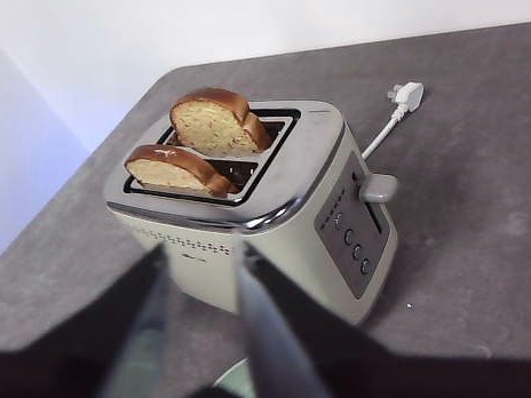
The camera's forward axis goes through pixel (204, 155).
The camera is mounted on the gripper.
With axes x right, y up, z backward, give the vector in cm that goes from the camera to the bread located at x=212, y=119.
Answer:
(0.7, 3.4, -49.0)
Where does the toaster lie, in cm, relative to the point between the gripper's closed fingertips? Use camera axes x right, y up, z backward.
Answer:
(8.0, -1.0, -26.2)
